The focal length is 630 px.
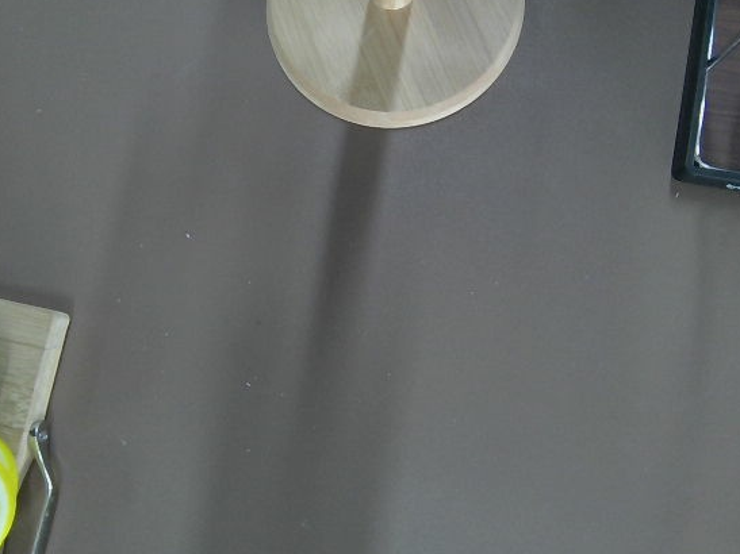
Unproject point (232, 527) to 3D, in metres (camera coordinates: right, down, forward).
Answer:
(-0.074, 0.135, 0.339)

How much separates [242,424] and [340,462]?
2.25 inches

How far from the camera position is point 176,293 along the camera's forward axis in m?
0.356

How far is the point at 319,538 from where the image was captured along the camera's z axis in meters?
0.336

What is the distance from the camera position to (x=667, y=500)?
1.073 ft

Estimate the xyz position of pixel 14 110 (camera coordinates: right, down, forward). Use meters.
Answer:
(-0.217, -0.102, 0.375)

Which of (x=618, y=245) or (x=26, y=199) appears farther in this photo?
(x=26, y=199)

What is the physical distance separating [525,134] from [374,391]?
167 millimetres

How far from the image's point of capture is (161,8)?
37.7cm

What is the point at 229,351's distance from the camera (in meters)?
0.350

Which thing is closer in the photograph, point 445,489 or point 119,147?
point 445,489

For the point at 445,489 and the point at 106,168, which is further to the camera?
the point at 106,168

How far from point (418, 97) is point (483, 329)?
0.134 m

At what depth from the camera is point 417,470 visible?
13.25 inches

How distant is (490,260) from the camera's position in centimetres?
34.7

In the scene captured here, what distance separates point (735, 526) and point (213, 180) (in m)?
0.335

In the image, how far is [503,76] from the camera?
35.9 cm

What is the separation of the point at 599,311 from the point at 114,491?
0.283m

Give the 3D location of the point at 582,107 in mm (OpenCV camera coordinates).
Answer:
(120, -96, 354)

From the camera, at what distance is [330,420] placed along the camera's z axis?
34.2 centimetres

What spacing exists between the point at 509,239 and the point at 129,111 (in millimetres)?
236
